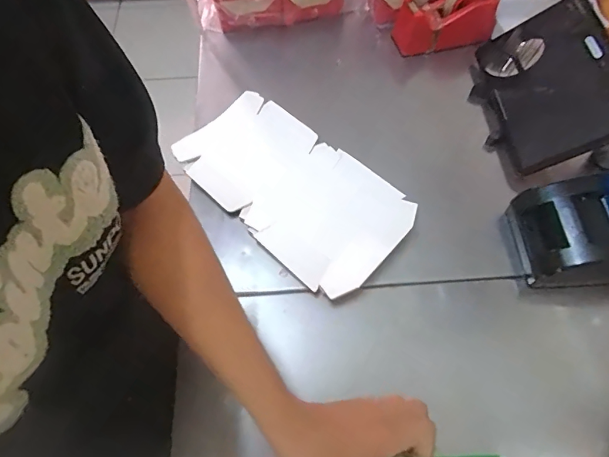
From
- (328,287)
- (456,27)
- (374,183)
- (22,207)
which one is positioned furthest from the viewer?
(456,27)

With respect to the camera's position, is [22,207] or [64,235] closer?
[22,207]

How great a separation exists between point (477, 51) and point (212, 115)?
0.44 metres

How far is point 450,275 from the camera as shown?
1.910 ft

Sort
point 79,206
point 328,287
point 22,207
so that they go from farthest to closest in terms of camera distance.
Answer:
point 328,287, point 79,206, point 22,207

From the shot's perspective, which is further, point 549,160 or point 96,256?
point 549,160

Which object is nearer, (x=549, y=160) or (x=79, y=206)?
(x=79, y=206)

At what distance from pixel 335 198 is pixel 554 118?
0.32 m

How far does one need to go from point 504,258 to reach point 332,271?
23.0 cm

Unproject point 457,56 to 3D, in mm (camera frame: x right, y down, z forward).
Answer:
(255, -291, 747)

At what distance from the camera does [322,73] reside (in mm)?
796

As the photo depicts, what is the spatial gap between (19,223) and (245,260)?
0.35m

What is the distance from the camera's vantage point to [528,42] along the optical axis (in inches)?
26.03

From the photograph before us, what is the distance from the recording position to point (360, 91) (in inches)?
31.08

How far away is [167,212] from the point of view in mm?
388

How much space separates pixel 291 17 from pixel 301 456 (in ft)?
2.24

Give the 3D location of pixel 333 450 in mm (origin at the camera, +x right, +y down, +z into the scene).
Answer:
(23, 182, 395)

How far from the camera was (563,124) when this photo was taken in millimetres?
610

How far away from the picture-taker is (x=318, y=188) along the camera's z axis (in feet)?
2.02

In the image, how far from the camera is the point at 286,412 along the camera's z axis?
0.40 metres

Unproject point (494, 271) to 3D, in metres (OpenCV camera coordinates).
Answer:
(0.235, 0.051, 0.578)

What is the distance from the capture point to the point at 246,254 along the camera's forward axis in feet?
1.96
